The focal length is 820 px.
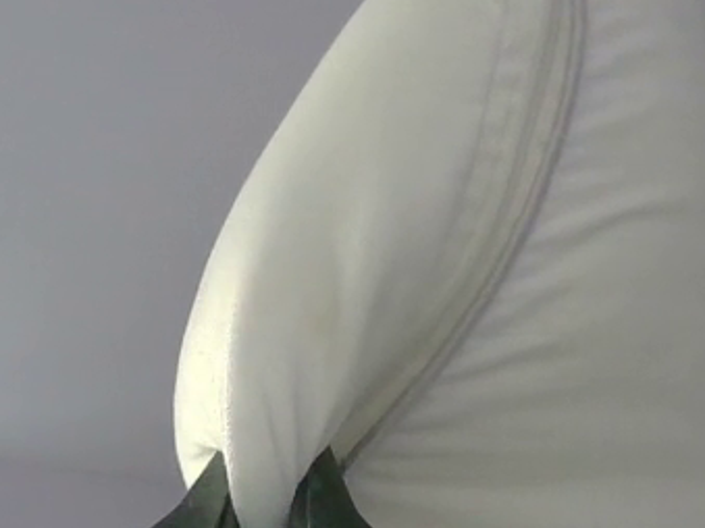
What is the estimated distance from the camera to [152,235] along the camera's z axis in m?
0.751

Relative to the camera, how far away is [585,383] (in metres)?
0.179

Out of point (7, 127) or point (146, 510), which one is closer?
point (7, 127)

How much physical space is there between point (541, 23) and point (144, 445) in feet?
3.148

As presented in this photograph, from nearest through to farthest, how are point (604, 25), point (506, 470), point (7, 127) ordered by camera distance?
point (506, 470), point (604, 25), point (7, 127)

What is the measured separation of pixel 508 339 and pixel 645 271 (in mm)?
42

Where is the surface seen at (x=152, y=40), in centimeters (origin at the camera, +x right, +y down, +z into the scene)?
(-14.5, -16.1, 60.3)

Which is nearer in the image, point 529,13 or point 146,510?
point 529,13

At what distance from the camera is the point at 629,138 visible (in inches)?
7.86

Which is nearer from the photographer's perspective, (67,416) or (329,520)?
(329,520)

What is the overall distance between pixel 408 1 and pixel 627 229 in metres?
0.071

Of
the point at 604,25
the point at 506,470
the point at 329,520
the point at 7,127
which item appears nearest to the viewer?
the point at 329,520

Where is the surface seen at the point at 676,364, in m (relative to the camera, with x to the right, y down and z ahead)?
(0.075, 0.024, 0.192)

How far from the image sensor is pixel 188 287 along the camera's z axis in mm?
808

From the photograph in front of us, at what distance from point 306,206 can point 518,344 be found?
5.7 cm

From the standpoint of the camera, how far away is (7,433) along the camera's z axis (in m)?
0.998

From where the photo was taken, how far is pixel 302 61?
2.068ft

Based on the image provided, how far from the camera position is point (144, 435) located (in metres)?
1.029

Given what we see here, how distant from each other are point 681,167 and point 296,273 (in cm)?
11.4

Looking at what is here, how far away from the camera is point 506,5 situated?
19.1cm

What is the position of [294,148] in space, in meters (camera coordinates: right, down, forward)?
(-0.011, -0.021, 0.155)

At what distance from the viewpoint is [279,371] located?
0.419 feet

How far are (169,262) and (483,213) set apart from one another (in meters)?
0.641
